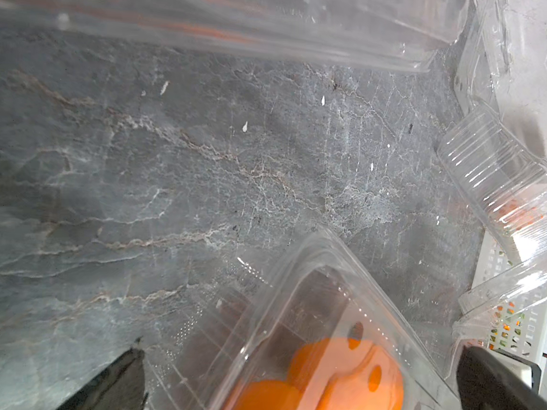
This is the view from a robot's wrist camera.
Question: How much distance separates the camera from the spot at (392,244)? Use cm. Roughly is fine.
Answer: 28 cm.

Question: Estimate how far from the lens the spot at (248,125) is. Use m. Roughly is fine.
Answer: 0.15 m.

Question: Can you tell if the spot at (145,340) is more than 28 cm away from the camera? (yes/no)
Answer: No.

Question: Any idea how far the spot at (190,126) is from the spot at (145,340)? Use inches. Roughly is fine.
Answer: 3 in.

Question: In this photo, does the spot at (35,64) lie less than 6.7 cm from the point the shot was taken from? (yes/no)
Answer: No.

